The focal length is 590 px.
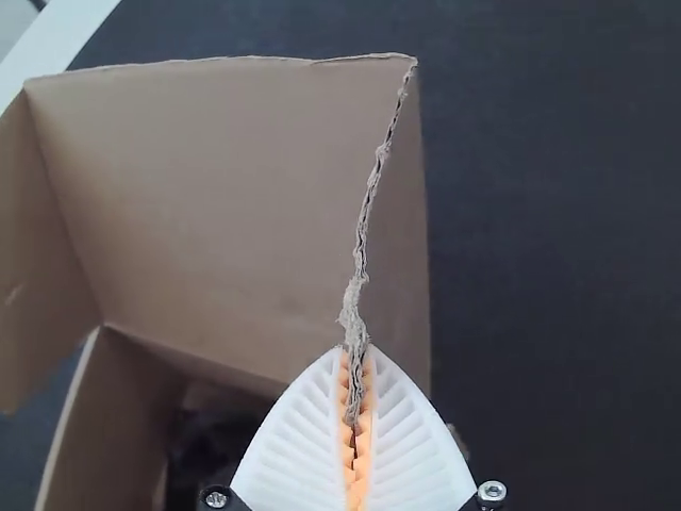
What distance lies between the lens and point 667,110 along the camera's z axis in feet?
1.08

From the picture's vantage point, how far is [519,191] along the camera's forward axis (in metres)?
0.34

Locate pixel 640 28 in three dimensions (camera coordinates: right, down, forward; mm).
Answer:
(230, -190, 370)

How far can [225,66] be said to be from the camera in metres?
0.15

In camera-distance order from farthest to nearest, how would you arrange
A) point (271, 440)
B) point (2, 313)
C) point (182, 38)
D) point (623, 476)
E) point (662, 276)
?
point (182, 38)
point (662, 276)
point (623, 476)
point (2, 313)
point (271, 440)

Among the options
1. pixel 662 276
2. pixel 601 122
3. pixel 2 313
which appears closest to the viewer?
pixel 2 313

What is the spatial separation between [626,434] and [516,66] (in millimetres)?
263

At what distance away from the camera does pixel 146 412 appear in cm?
29.8

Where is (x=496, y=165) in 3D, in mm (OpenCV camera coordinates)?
(91, -64, 349)

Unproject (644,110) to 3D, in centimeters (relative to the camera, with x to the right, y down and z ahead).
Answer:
(20.0, -10.7, 33.6)

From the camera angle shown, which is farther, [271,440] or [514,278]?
[514,278]

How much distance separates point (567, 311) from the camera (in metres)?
0.29

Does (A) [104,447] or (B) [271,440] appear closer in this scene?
(B) [271,440]

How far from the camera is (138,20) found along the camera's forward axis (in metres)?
0.58

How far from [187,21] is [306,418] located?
530 millimetres

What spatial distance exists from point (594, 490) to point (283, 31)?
43.0cm

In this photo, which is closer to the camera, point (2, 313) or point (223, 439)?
point (2, 313)

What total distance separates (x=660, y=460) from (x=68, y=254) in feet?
0.98

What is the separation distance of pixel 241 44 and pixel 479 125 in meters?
0.24

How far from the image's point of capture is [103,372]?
0.26 m

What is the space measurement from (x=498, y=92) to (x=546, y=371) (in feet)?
0.65

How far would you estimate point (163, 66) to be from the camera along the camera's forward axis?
0.528 ft

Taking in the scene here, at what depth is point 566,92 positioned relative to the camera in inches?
14.18
